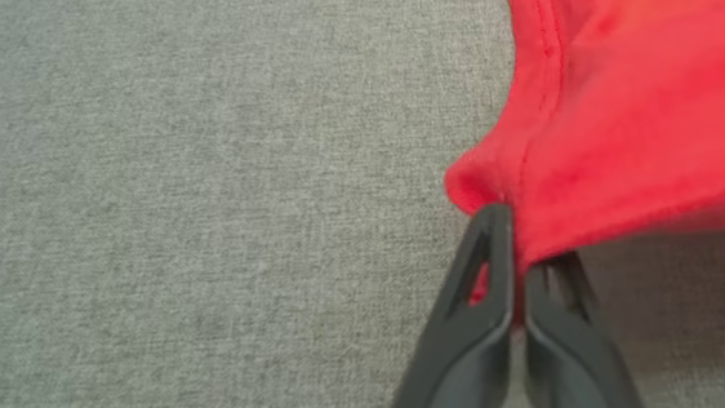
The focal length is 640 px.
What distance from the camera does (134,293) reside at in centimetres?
17.4

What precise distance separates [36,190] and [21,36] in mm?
87

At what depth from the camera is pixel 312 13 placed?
0.759 ft

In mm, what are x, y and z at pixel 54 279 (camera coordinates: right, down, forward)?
(-79, 19, 182)

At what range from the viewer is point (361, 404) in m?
0.14

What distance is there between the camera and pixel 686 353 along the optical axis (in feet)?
0.44

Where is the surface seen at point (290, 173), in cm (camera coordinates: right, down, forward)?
(-2.0, -0.9, 18.7)

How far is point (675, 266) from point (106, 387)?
139mm

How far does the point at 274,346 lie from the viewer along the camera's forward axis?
0.514 ft

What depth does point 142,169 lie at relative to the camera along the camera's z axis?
20.0 cm

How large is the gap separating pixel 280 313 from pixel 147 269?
40 millimetres

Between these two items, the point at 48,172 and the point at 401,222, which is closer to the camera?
the point at 401,222

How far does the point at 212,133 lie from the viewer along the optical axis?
0.668 feet

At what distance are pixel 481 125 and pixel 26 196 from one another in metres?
0.13

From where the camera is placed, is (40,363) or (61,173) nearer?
(40,363)

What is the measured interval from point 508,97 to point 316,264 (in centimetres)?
7.4

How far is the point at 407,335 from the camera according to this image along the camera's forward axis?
15.1 cm

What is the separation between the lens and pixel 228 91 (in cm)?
21.4

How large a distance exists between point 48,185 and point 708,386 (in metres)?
0.19

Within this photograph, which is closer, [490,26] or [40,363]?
[40,363]

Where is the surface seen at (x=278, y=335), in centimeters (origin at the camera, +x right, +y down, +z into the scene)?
(-1.9, 3.1, 15.8)
